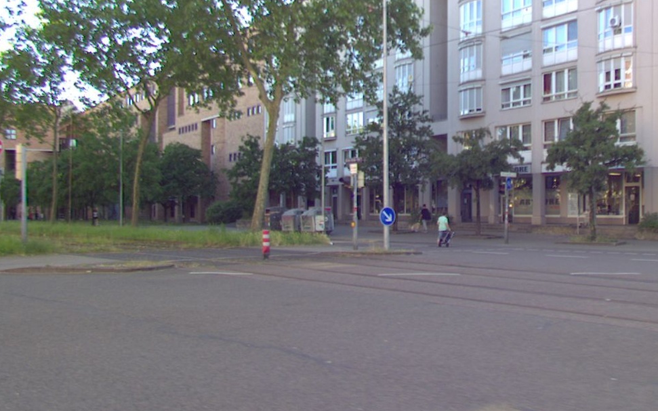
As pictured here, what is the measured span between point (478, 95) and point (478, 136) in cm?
801

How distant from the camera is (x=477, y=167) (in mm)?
33664

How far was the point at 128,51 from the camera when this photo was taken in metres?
42.0

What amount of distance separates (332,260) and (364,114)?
35.8m

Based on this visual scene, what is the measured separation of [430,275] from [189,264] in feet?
22.9

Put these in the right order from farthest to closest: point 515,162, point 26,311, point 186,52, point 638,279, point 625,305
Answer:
1. point 515,162
2. point 186,52
3. point 638,279
4. point 26,311
5. point 625,305

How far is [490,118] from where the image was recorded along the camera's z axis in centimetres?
4121

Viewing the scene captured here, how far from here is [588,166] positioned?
29161 millimetres

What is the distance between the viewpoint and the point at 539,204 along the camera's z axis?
37.8 m

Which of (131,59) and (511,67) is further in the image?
(511,67)

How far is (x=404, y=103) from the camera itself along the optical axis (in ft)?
135

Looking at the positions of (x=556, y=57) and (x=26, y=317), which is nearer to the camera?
(x=26, y=317)

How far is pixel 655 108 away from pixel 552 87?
6901mm

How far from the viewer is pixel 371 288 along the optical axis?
12.1m

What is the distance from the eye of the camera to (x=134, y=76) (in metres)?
44.5

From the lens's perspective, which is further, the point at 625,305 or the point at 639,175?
the point at 639,175

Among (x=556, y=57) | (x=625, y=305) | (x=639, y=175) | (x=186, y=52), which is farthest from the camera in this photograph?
(x=556, y=57)

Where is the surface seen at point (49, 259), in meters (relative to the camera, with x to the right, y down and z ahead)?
(-7.77, 1.49, 20.52)

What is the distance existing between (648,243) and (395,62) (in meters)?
25.4

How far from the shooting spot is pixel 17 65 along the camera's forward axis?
4637 cm

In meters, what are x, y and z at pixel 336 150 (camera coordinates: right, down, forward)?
(0.76, -4.53, 57.48)

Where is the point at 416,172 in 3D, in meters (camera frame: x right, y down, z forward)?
(5.35, -1.93, 40.44)

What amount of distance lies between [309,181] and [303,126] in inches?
497
